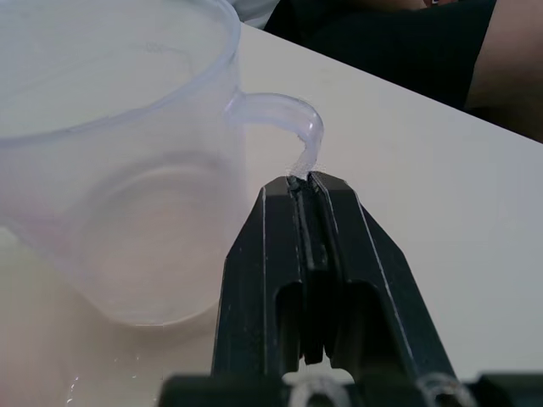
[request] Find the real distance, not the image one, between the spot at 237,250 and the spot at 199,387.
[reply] 0.023 meters
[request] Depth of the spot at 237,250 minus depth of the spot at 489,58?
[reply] -0.373 meters
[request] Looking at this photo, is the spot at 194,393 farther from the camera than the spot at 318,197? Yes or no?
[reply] No
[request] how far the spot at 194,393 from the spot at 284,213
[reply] 0.035 meters
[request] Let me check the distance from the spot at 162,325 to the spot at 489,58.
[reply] 0.510 meters
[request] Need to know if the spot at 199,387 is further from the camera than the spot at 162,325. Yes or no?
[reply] No
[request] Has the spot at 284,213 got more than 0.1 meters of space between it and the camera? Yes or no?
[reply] No
